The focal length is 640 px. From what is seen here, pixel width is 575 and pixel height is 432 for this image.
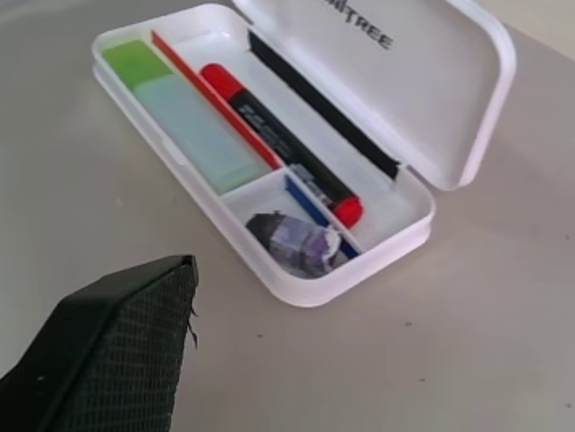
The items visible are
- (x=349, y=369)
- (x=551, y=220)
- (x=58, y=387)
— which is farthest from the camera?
(x=551, y=220)

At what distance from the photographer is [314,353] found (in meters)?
0.261

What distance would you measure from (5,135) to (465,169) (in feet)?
0.746

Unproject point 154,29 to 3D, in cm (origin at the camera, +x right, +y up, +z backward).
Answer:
(-7.4, 10.5, -36.9)

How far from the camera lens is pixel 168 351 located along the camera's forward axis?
0.090 meters

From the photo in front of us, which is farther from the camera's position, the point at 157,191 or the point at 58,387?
the point at 157,191

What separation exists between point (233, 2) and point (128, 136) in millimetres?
134

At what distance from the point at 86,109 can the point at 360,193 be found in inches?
6.04

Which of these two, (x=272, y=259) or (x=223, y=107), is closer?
(x=272, y=259)

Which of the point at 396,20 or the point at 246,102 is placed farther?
the point at 246,102

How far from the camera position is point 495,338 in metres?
0.265

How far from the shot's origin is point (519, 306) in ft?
0.905

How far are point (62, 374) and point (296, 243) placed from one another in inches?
8.48

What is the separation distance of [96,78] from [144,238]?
0.119 m

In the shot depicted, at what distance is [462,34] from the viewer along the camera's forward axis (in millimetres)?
253

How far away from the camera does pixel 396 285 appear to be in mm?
283

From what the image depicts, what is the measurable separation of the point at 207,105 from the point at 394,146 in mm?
101

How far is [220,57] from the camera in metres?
0.376

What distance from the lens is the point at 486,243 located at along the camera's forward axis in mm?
299

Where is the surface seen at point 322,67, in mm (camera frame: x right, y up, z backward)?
(19, 81, -346)

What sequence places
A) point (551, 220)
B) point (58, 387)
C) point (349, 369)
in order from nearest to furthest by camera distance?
point (58, 387) → point (349, 369) → point (551, 220)

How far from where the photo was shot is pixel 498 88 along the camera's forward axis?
0.249m

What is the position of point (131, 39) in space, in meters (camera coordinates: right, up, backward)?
(-0.086, 0.098, -0.366)
